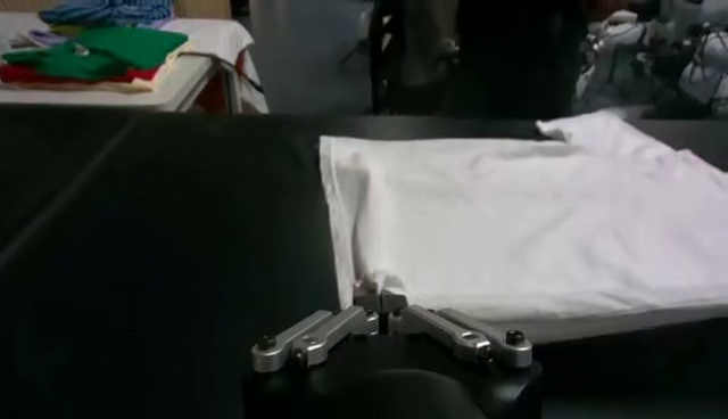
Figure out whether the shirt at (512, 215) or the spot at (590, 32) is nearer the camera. shirt at (512, 215)
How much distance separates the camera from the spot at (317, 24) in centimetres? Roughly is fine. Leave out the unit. 412
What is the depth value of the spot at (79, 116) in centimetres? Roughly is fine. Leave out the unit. 55
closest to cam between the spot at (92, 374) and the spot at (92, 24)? spot at (92, 374)
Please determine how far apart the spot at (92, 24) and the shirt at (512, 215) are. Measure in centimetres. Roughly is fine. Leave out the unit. 94
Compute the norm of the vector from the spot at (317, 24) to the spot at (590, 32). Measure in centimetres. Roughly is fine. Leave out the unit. 306
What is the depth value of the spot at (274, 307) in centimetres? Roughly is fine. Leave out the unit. 32
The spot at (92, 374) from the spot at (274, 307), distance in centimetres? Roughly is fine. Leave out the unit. 14
